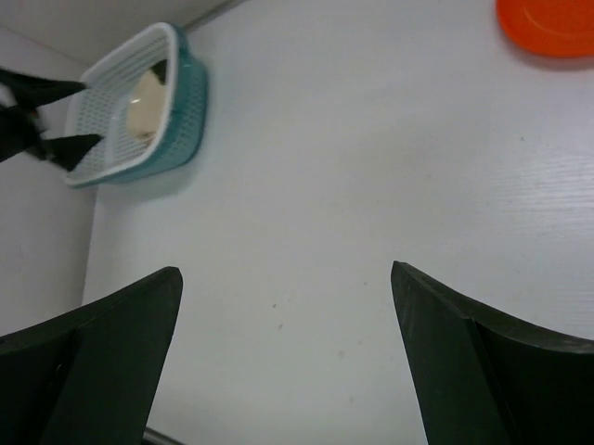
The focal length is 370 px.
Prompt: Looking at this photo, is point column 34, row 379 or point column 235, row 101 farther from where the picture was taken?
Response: Point column 235, row 101

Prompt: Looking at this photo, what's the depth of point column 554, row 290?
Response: 293 millimeters

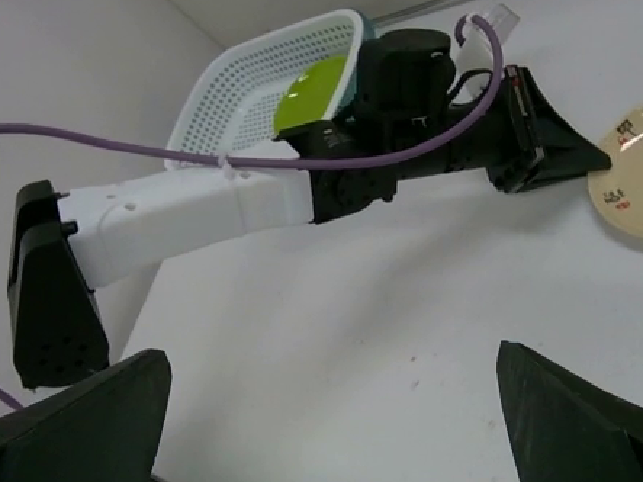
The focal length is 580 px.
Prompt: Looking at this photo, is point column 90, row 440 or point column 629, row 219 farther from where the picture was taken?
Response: Point column 629, row 219

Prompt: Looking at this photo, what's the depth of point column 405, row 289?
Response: 603 millimeters

